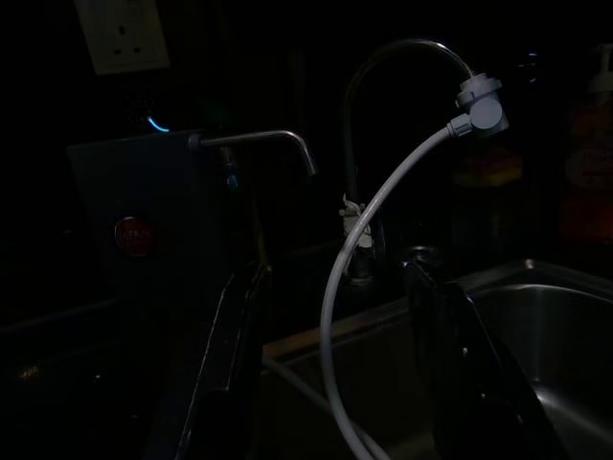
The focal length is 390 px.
- From where this photo was taken, how far away is the spot at (35, 371)? [cm] Digits only.
= 43.7
- What distance is there between the spot at (35, 371) and the spot at (349, 154)? [cm] Digits only.
= 44.2
- Looking at this photo, what's the depth of the spot at (281, 371)? [cm] Digits only.
= 43.8
- What's the camera's distance to the spot at (550, 388)? [cm] Digits only.
= 53.8
